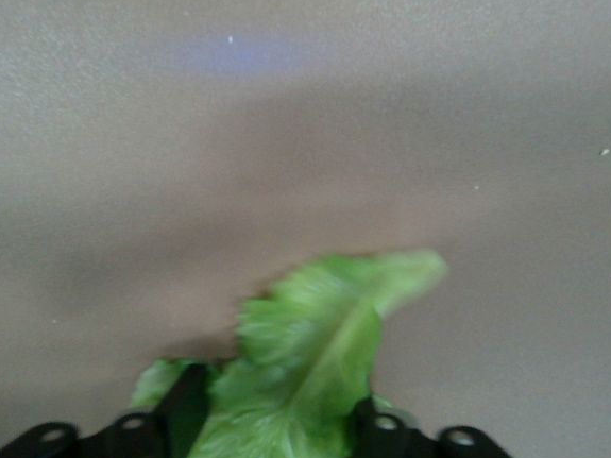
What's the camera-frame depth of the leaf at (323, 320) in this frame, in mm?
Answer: 137
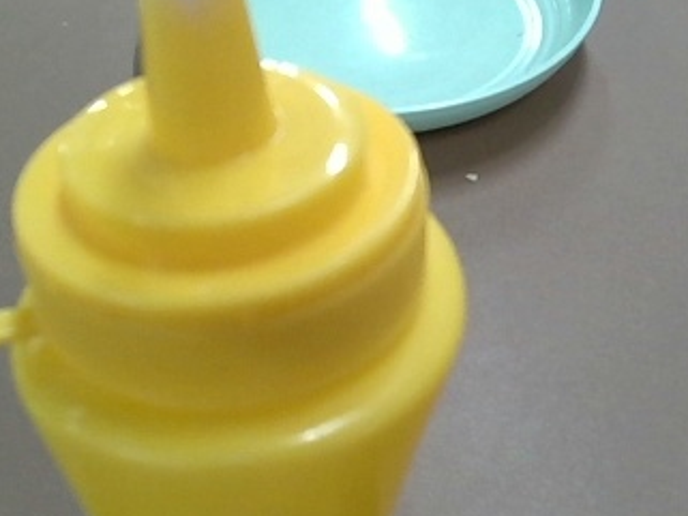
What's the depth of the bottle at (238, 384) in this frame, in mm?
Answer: 69
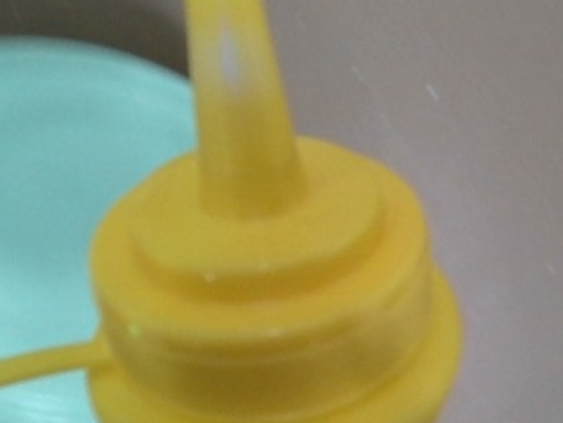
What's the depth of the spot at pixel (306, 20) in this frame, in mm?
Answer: 267
